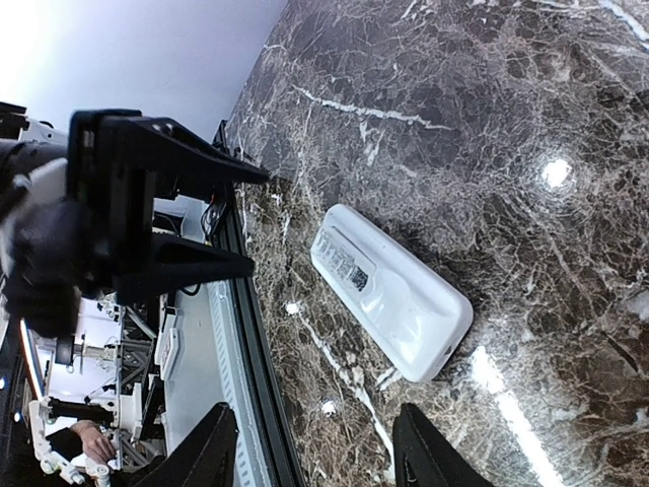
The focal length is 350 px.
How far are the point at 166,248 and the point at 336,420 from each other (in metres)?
0.156

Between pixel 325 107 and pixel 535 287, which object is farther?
pixel 325 107

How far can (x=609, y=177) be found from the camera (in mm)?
102

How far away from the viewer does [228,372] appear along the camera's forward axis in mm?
381

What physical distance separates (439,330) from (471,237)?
4.9cm

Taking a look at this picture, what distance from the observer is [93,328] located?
2945 millimetres

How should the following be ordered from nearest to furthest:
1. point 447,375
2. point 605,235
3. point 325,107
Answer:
point 605,235 → point 447,375 → point 325,107

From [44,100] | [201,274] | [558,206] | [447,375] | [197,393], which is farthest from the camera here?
[44,100]

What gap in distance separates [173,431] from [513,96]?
72.4 cm

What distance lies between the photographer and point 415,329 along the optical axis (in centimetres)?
15.3

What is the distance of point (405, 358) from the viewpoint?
0.511 ft

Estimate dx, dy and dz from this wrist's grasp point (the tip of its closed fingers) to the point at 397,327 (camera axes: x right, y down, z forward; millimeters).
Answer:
(39, -12, 68)

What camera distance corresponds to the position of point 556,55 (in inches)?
4.94

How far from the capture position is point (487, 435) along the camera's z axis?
12.6 centimetres

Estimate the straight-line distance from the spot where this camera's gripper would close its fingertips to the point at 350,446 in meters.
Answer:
0.130

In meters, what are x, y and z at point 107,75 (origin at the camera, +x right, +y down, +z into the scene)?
(-0.419, -0.341, 0.561)

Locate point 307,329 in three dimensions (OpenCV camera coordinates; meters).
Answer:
(-0.006, 0.066, 0.265)

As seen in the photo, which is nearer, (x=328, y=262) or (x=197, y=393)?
(x=328, y=262)

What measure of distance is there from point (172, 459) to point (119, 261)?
12.9cm

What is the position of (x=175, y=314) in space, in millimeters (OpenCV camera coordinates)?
(-295, 148, 688)

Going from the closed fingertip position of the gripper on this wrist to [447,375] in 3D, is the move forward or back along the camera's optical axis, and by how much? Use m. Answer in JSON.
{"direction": "forward", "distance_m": 0.060}

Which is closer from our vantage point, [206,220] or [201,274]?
[201,274]

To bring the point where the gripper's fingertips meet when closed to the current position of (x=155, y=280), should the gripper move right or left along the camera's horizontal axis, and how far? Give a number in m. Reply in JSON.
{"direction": "left", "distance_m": 0.084}

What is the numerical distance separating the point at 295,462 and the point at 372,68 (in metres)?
0.326

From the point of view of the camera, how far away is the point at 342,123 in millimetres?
284

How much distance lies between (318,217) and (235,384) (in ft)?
0.687

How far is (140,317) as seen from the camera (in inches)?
132.35
